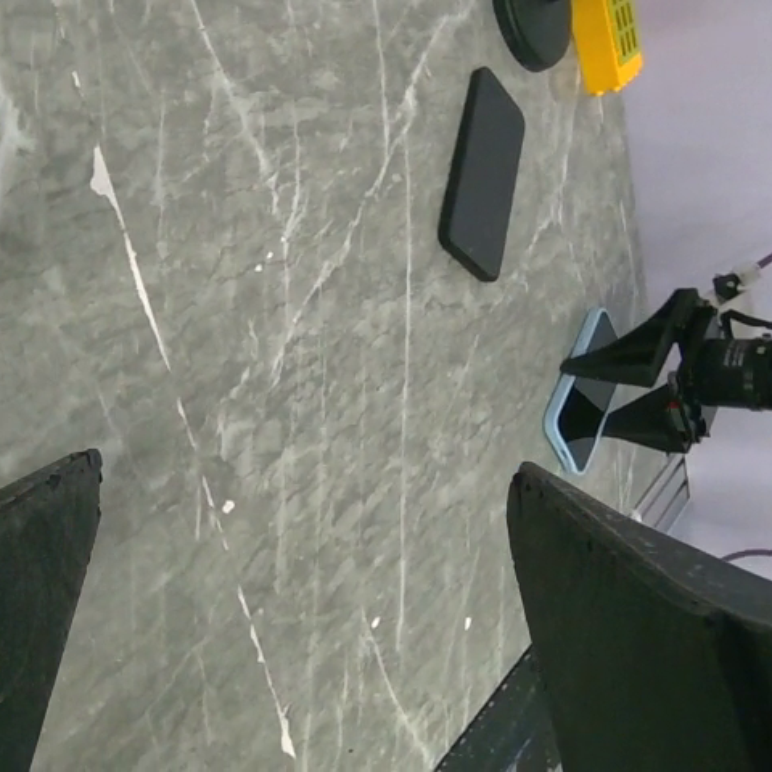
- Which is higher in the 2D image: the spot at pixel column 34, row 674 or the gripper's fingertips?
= the gripper's fingertips
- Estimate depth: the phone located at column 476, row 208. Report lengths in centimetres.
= 48.8
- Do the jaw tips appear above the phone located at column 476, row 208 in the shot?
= no
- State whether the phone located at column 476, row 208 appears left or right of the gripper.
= right
